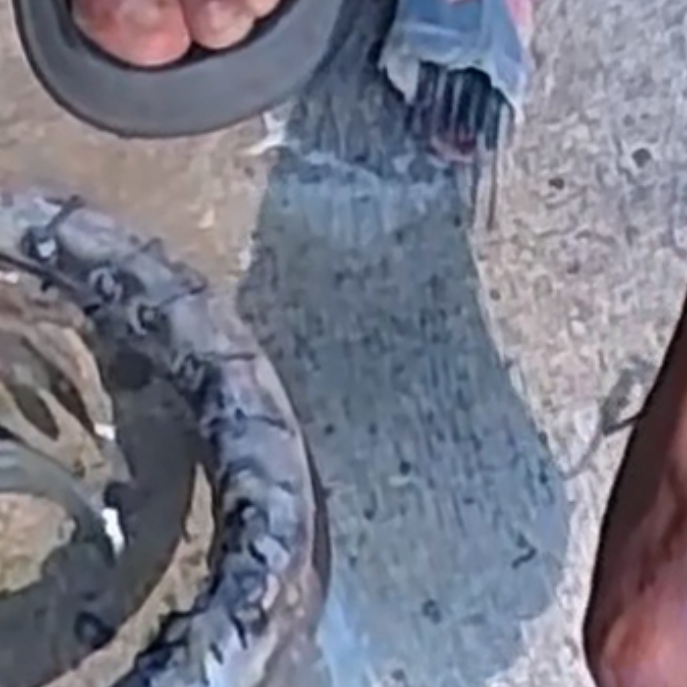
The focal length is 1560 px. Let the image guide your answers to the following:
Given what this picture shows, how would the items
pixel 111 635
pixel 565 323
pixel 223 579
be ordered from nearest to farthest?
1. pixel 223 579
2. pixel 111 635
3. pixel 565 323

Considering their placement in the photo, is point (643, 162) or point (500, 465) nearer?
point (500, 465)

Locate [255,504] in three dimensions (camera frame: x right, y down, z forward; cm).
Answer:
(-1.9, 3.4, 34.5)

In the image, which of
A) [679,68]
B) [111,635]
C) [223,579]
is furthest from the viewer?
[679,68]

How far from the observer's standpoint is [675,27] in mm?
517

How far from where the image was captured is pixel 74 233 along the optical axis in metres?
0.376

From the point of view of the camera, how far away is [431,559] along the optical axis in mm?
421

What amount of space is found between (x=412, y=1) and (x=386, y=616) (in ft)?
0.613

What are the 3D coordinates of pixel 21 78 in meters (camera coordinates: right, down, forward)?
(-0.103, -0.084, 0.499)

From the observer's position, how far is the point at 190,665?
326 mm

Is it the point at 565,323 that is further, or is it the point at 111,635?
the point at 565,323

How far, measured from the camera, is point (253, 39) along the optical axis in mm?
481

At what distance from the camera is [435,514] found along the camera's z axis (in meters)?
0.428

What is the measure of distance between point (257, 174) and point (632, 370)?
0.129 meters

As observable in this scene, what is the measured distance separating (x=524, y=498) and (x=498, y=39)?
14.5 cm

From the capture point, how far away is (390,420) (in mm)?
441

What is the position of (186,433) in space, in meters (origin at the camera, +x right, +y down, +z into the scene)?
(-0.042, 0.024, 0.432)

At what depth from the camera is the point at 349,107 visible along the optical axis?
1.627 feet

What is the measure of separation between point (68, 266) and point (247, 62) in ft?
0.414

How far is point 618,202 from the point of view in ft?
1.577

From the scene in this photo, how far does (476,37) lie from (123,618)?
198 mm

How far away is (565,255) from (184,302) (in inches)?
5.79
